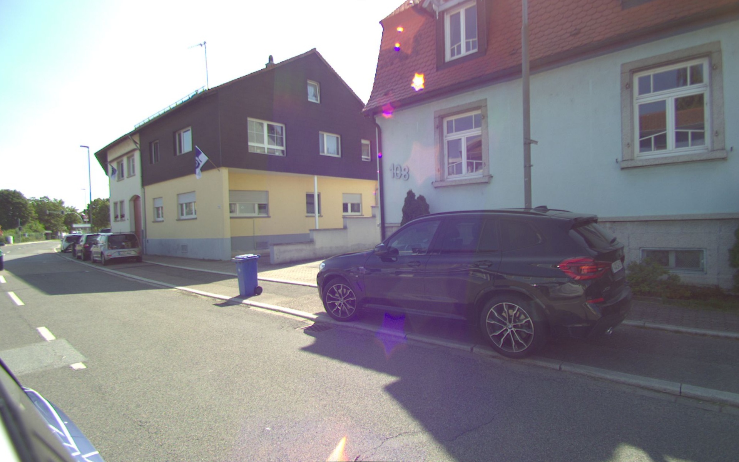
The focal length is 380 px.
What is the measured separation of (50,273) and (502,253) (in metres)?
18.7

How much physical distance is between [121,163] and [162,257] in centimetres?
998

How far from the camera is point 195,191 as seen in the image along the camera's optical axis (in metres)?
18.9

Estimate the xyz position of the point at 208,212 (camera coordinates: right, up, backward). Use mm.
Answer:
(-7319, 785, -18119)

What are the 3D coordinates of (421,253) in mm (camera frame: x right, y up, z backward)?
(879, -362, -5880)

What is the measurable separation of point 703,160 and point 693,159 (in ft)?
0.42

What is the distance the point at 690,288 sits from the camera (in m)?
6.63

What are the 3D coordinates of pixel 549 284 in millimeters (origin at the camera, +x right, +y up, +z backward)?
(1906, -549, -3937)

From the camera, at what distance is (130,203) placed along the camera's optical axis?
25.8m

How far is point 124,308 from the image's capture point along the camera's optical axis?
8.08 metres

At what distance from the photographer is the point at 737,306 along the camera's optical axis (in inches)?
223

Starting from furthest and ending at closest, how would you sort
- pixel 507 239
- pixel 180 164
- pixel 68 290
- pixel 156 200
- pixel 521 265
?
pixel 156 200, pixel 180 164, pixel 68 290, pixel 507 239, pixel 521 265

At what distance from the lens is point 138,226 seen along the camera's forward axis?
82.9 feet

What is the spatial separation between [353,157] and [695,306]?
18.8 m

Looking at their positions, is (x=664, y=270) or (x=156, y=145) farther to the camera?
(x=156, y=145)

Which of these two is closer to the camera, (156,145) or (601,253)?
(601,253)

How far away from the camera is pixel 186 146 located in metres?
21.5

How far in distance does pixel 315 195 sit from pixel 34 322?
49.0 ft

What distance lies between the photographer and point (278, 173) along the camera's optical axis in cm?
1958

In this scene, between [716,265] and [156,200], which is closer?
[716,265]

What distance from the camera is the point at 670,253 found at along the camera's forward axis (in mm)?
6946

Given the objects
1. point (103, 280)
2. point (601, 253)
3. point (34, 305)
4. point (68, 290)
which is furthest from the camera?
point (103, 280)

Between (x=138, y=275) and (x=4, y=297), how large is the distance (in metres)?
4.26
